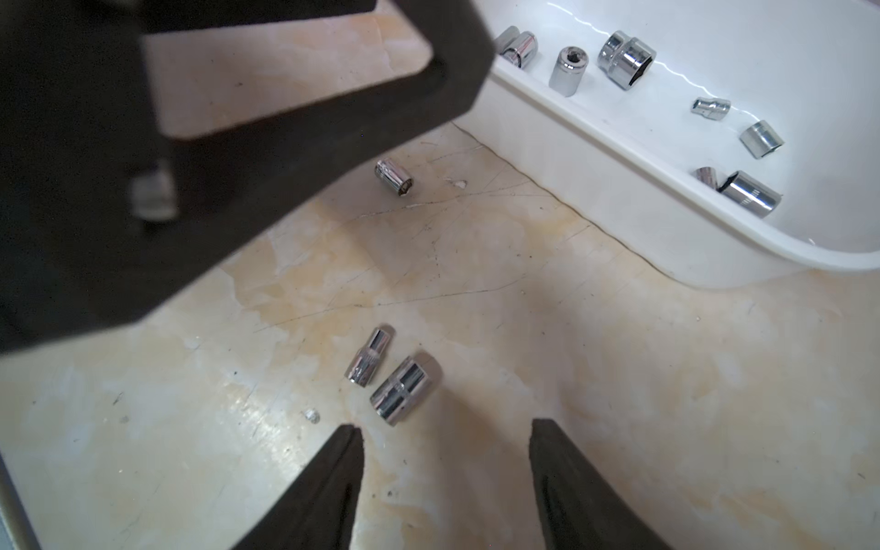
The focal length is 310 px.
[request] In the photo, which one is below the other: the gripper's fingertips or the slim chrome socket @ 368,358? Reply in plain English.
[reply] The gripper's fingertips appear below the slim chrome socket @ 368,358 in the photo.
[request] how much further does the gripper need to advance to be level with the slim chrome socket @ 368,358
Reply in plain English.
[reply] The approach-axis offset between the TCP and the slim chrome socket @ 368,358 is 2.0 in.
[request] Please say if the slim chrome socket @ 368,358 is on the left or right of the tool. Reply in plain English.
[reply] To center on the slim chrome socket @ 368,358, the arm must translate left.
